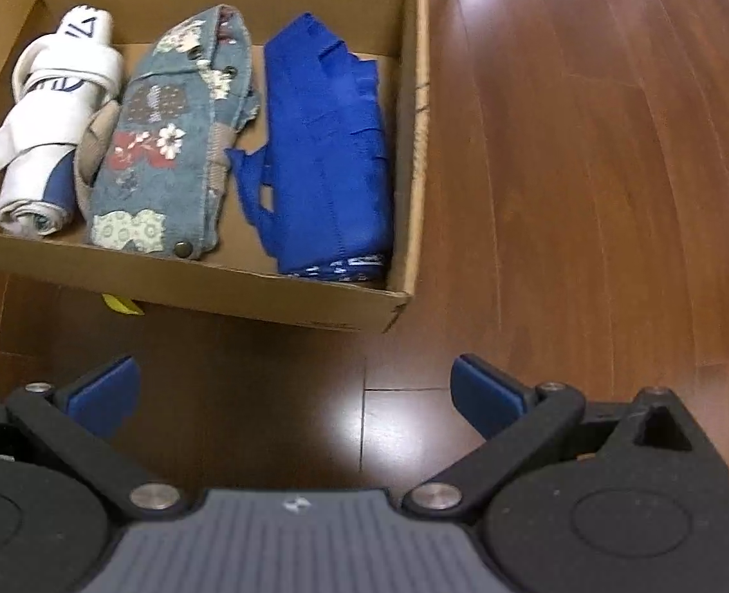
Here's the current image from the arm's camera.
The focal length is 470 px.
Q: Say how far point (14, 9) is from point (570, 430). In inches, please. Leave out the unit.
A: 19
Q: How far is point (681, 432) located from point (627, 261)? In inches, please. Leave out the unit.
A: 24
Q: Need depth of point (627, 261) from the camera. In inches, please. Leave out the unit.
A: 23
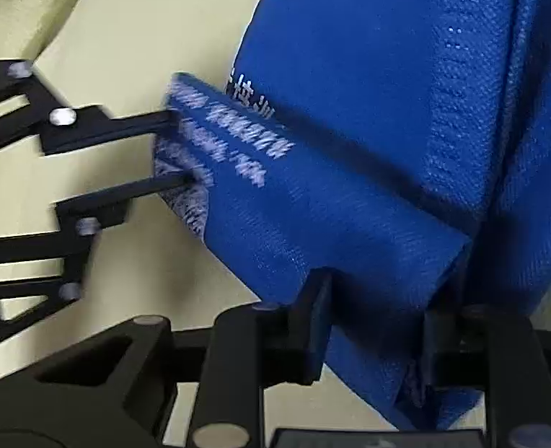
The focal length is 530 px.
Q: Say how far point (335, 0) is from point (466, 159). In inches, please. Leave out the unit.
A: 3
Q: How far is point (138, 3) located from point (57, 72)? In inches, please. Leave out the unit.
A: 10
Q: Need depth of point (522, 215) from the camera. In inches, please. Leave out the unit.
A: 6
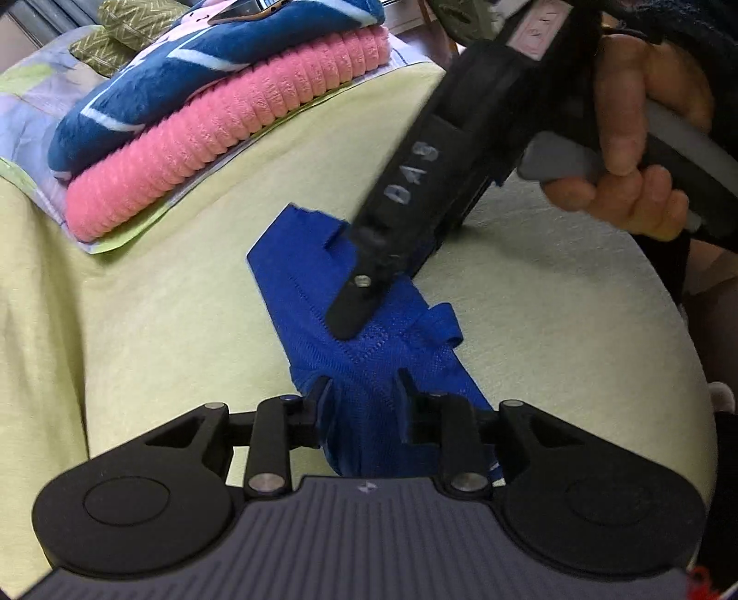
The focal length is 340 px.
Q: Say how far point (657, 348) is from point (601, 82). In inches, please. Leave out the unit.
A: 6
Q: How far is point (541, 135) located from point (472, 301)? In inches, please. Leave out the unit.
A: 4
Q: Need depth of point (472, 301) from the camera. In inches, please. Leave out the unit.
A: 8
